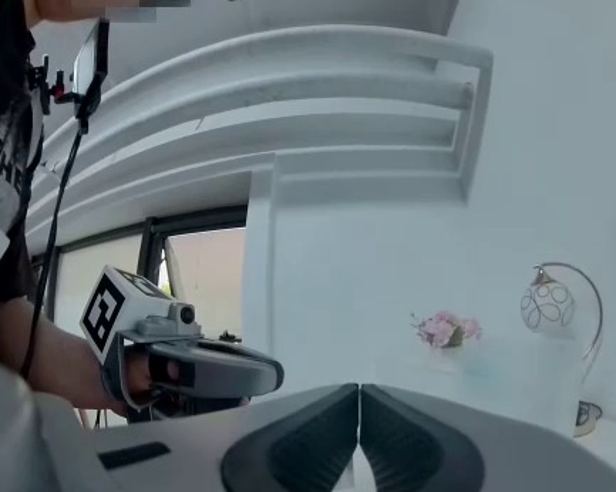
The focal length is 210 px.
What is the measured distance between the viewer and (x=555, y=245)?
35.5 centimetres

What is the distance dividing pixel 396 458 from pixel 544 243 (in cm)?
73.9

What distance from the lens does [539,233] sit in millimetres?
417

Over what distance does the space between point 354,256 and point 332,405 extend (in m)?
0.841

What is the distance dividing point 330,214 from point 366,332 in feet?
1.772

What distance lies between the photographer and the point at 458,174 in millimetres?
939

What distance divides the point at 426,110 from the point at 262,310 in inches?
48.49

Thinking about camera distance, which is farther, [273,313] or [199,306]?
[199,306]

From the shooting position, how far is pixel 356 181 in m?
1.019

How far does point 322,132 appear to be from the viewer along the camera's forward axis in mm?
1124

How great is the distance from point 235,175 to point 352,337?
974 mm

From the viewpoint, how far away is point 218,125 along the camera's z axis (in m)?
1.116

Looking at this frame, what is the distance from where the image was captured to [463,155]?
34.66 inches

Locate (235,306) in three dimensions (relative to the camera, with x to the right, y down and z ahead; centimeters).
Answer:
(-49.1, 38.6, 139.8)

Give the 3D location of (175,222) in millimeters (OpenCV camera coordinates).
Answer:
(-939, -185, 1490)

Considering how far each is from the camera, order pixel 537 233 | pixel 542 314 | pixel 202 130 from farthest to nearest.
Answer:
pixel 202 130
pixel 537 233
pixel 542 314

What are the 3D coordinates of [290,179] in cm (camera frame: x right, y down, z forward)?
(-8.9, -32.8, 108.5)

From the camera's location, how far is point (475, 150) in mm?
764

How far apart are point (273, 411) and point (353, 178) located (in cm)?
106.3

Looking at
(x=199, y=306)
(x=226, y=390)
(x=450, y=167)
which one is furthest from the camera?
(x=199, y=306)

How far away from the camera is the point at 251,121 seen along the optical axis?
108.6 centimetres

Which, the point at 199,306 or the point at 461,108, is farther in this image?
the point at 199,306

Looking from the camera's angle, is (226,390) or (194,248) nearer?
(226,390)
